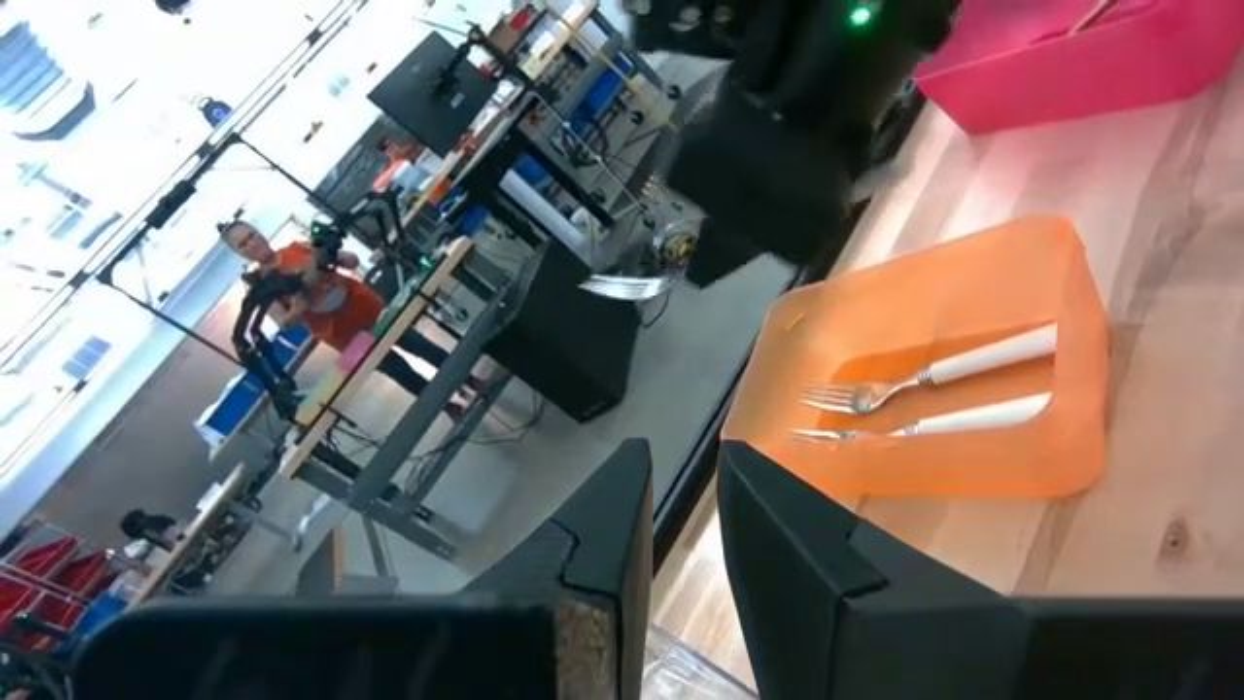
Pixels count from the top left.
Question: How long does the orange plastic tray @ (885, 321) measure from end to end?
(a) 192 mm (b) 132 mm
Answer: a

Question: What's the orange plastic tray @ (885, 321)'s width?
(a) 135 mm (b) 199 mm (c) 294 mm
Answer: a

